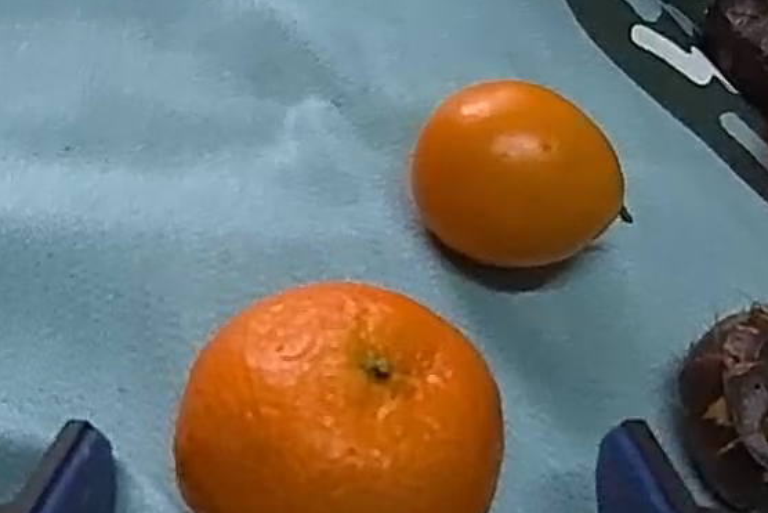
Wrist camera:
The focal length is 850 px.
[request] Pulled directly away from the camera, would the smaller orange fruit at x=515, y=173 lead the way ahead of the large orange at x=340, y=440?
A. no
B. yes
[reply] B
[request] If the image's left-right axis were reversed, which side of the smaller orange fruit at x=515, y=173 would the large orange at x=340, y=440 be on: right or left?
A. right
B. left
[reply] A
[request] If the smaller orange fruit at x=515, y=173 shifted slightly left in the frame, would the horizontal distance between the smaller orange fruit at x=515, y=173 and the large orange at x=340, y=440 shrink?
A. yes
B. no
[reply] A
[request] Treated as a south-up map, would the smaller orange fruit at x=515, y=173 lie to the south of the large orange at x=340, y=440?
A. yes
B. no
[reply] A
